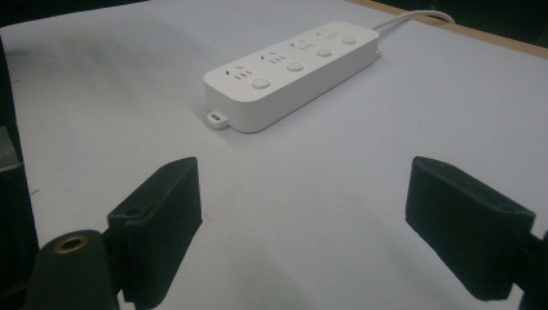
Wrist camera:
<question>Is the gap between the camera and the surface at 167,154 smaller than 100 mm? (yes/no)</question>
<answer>No</answer>
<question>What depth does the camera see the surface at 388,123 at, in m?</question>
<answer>0.244</answer>
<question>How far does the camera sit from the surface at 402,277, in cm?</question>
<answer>14.8</answer>
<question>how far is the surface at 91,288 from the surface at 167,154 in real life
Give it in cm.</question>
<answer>17.9</answer>
